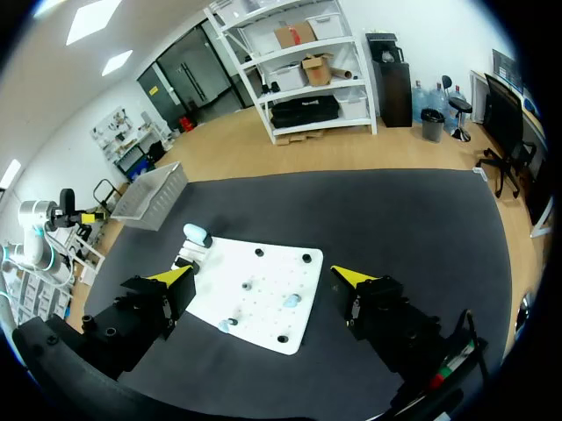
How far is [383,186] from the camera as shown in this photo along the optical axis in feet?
0.97

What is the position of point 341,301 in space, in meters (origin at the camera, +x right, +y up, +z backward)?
(0.039, -0.052, -0.085)

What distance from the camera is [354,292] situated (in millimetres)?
73

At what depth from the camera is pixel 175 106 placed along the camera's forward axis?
376.4 cm

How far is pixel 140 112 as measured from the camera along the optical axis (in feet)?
11.02

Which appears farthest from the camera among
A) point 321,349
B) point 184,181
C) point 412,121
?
point 412,121

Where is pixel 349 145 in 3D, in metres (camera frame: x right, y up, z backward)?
(0.753, 0.561, -1.574)

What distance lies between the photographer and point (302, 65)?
1344 mm

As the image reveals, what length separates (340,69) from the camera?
1321 mm

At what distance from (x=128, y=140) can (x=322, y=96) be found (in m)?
4.07

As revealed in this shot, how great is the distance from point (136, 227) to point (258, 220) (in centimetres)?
50.1

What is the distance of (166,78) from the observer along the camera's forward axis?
10.268 feet

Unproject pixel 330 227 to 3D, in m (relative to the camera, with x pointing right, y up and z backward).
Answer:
(0.100, -0.037, -0.290)

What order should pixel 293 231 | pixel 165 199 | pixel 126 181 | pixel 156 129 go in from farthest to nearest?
pixel 156 129
pixel 126 181
pixel 165 199
pixel 293 231

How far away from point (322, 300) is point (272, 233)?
14.9 centimetres

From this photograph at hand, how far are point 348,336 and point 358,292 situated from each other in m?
0.17

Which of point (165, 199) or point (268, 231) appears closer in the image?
point (268, 231)

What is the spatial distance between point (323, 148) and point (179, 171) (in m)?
1.46

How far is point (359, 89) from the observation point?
1466mm

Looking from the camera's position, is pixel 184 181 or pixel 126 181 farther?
pixel 126 181

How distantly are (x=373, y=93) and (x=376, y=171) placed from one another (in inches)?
79.26

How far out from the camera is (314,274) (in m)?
0.24
